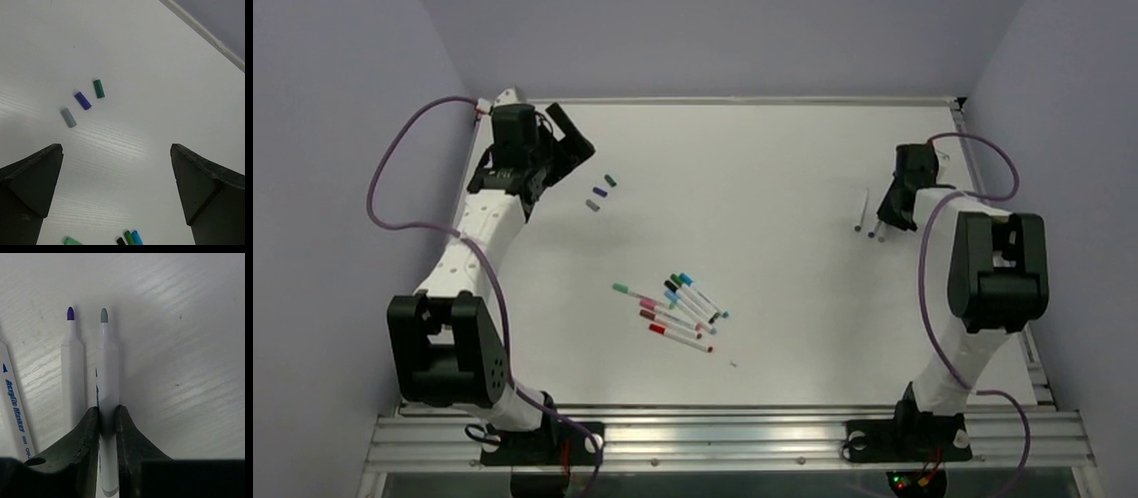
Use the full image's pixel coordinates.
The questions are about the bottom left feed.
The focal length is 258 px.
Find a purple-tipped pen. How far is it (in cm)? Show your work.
Pixel: (73, 372)
Endpoints: (61, 368), (84, 367)
Size in the image = √((84 - 61)² + (368 - 367)²) = 23 px
True size ≈ 1.3 cm
Depth = focal length · true size / size in the image = 258 · 1.3 / 23 = 14.6 cm
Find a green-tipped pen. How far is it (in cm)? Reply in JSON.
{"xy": [6, 390], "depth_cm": 14.8}
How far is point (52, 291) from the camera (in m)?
0.14
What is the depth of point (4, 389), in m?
0.15
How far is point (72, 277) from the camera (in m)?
0.14
